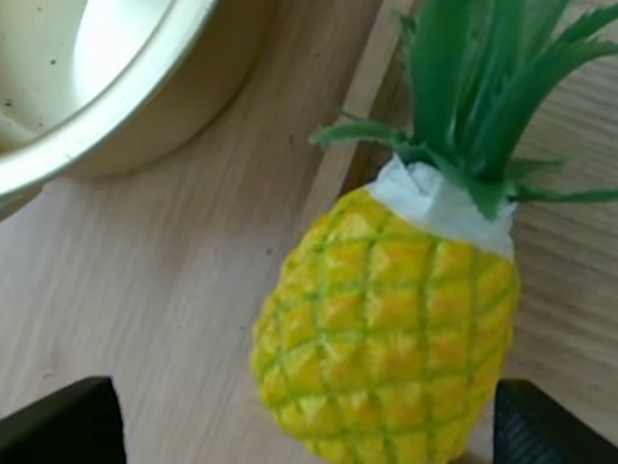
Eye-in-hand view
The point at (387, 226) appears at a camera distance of 0.142 metres.
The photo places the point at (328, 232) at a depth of 0.149 metres.
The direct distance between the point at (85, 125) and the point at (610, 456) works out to 0.125 metres.
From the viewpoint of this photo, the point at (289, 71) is 0.218 metres away.
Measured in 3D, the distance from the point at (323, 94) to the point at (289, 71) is 0.014 metres.
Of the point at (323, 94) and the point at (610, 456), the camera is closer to the point at (610, 456).
